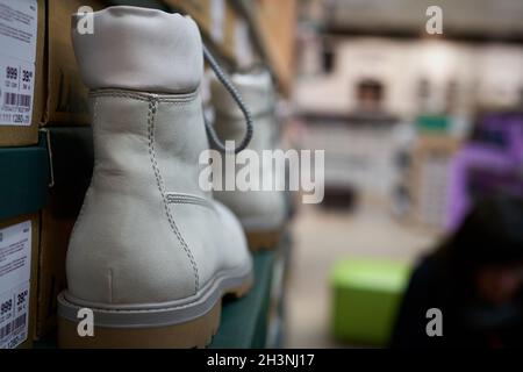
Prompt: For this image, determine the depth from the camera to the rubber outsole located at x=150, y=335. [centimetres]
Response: around 42.8 cm

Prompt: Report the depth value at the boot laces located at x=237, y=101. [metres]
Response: around 0.492 m

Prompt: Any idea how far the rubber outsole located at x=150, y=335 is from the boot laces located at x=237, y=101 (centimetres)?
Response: around 15.5 cm

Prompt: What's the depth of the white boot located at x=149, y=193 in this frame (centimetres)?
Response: around 43.1 cm

